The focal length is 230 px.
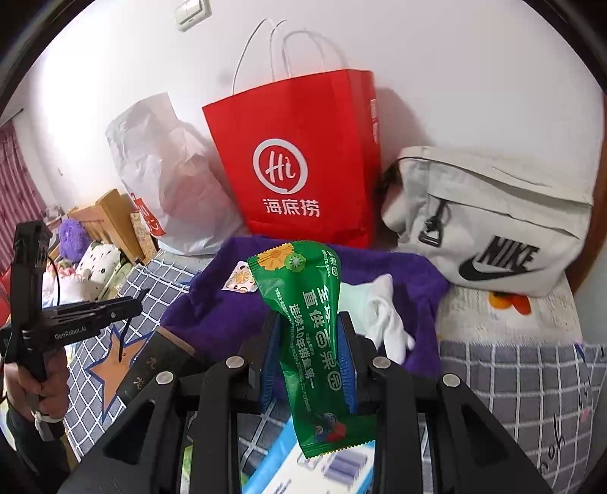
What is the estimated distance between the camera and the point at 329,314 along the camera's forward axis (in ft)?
0.37

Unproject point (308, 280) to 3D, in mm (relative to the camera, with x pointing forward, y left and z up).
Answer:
(120, 0, -11)

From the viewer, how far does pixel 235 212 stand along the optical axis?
42.8 centimetres

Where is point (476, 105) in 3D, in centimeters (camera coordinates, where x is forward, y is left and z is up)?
(22.5, -25.3, 23.1)

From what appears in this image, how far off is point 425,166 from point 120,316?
0.38 m

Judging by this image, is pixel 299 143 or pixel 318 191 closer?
pixel 299 143

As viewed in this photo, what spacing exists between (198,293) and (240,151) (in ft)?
0.73

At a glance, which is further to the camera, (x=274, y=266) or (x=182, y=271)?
(x=182, y=271)

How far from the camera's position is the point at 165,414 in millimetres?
46

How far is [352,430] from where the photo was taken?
8.7 cm

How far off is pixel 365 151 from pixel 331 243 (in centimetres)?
14.9

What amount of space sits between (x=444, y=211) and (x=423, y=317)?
131 mm

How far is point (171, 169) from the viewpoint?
31.4 cm

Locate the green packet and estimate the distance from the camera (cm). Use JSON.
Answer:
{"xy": [313, 341], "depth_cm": 10.7}

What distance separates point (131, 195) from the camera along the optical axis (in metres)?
0.34

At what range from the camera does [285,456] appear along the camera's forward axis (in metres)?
0.14

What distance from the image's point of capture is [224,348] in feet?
0.91

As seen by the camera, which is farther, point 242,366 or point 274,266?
point 274,266
